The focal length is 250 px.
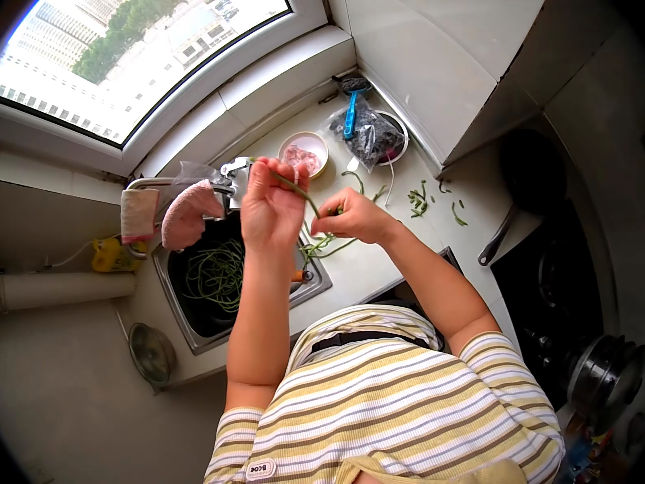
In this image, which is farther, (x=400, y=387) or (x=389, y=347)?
(x=389, y=347)

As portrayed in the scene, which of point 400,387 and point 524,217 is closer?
point 400,387

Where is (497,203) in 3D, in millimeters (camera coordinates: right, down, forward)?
(497, -113, 569)

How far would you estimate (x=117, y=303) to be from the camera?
82.3 cm

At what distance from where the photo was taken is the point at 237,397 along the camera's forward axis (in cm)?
29.0

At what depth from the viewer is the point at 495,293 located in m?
0.56

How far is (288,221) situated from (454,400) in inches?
10.66

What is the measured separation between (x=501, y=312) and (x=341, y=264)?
50.1 cm

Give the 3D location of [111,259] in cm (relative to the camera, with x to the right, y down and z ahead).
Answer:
(-77.5, 5.9, 65.5)

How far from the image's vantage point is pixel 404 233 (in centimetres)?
34.1

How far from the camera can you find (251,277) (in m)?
0.30

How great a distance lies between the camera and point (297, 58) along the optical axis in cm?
53.1

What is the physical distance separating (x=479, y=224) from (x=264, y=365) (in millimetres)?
621

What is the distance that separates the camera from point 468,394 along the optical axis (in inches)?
6.71

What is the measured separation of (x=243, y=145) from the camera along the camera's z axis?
0.72 meters

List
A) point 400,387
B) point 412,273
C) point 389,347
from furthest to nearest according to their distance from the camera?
point 412,273 → point 389,347 → point 400,387

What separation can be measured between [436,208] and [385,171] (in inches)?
6.71

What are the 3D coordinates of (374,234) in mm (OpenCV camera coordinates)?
(74, -11, 346)

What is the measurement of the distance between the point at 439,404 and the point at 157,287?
0.98 m

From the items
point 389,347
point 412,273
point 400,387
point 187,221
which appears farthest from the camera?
point 187,221

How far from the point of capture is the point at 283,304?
12.26 inches

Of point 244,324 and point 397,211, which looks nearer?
point 244,324

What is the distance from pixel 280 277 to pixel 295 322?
0.40 meters
